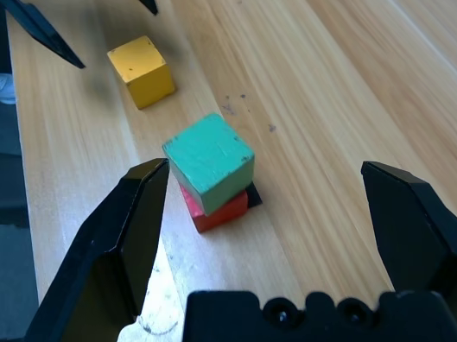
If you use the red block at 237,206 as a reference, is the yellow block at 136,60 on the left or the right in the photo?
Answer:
Left
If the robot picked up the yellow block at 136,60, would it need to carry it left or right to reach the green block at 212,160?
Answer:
Right
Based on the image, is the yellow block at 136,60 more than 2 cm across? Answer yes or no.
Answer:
Yes
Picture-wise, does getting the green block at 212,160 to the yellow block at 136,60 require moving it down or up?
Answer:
Up
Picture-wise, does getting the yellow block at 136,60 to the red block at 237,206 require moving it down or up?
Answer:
Down
